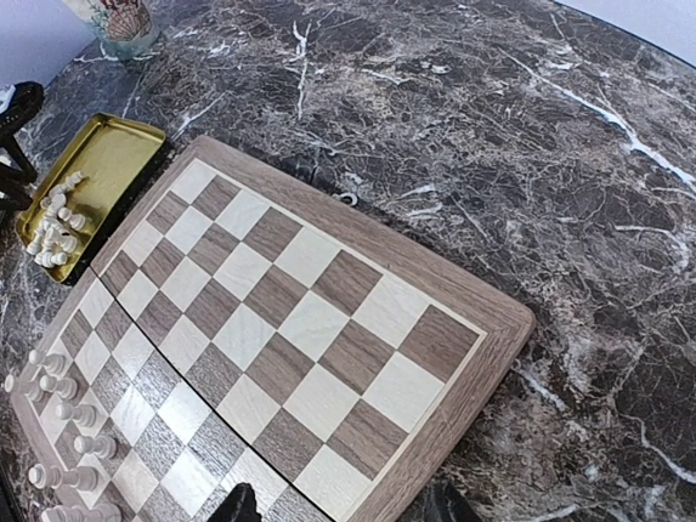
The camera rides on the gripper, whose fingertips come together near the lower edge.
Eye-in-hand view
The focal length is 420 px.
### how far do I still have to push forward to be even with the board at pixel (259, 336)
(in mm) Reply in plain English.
Along the gripper's pointing direction, the board at pixel (259, 336) lies ahead of the fingertips by 136 mm.

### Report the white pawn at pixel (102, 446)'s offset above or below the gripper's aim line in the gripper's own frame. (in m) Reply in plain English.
The TCP, moving up or down in the end effector's frame to center on the white pawn at pixel (102, 446), needs to go 0.097 m down.

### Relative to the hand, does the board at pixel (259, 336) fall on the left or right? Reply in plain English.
To grasp the board at pixel (259, 336), the jaws have to slide left.

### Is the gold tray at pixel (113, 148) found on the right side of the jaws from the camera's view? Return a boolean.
false

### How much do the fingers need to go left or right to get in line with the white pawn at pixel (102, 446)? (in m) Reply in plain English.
In the left-right direction, the white pawn at pixel (102, 446) is displaced from the claw by 0.152 m left.

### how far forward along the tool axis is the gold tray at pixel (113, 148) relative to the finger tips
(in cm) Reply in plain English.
The gold tray at pixel (113, 148) lies ahead of the gripper tips, along the gripper axis, by 35.6 cm.

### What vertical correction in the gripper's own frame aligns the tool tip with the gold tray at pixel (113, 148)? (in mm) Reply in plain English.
The up/down offset of the gold tray at pixel (113, 148) from the tool axis, in the gripper frame, is 61 mm up.

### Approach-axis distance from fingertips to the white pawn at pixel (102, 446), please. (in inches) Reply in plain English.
The axial distance from the jaws to the white pawn at pixel (102, 446) is 3.8 in.

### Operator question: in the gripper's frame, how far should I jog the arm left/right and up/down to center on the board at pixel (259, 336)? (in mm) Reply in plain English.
The sideways and vertical offset from the gripper's axis to the board at pixel (259, 336) is 47 mm left and 35 mm down.

